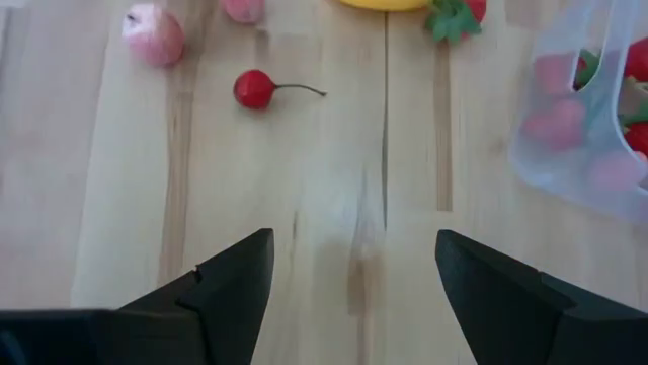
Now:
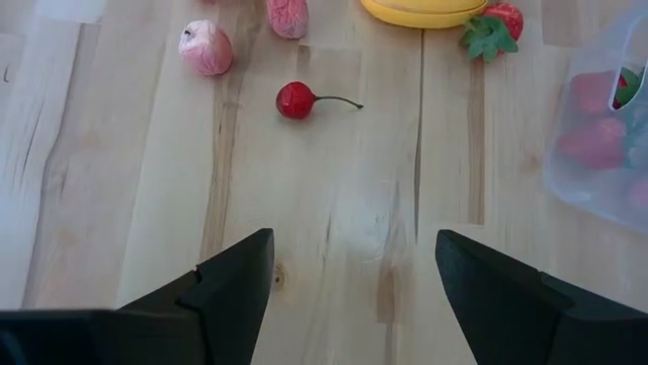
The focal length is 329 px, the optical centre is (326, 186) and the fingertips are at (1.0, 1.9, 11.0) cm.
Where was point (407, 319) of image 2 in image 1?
[379, 312]
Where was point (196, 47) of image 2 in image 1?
[143, 33]
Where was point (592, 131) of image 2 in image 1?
[555, 112]
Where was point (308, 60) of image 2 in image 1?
[266, 46]
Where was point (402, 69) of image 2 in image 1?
[365, 54]
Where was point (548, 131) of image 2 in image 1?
[513, 113]
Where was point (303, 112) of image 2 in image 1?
[263, 102]
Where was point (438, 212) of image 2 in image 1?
[408, 201]
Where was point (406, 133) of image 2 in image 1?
[372, 120]
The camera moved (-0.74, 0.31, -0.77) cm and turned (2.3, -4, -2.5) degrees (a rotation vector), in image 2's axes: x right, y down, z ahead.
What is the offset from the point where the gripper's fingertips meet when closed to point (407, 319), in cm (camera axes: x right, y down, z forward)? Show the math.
Match in image 1: (379, 312)
Lens distortion: small, but there's too little parallax to triangulate reliably
Depth ≈ 19.6 cm
Right of the camera = (x − centre x) × depth / focal length = (407 − 326) × 19.6 / 329 = 4.8 cm
Down from the camera = (y − centre y) × depth / focal length = (319 − 186) × 19.6 / 329 = 7.9 cm
Offset = (right, down, depth) − fingertips = (4.8, 7.9, 19.6) − (1.0, 1.9, 11.0) = (3.8, 6.0, 8.6) cm
Would the fingertips close on that exact spot? no
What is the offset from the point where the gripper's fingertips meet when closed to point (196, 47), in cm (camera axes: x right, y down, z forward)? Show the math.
Match in image 1: (143, 33)
Lens distortion: small, but there's too little parallax to triangulate reliably
Depth ≈ 19.3 cm
Right of the camera = (x − centre x) × depth / focal length = (196 − 326) × 19.3 / 329 = -7.6 cm
Down from the camera = (y − centre y) × depth / focal length = (47 − 186) × 19.3 / 329 = -8.2 cm
Offset = (right, down, depth) − fingertips = (-7.6, -8.2, 19.3) − (1.0, 1.9, 11.0) = (-8.6, -10.1, 8.3) cm
Would the fingertips close on that exact spot? no
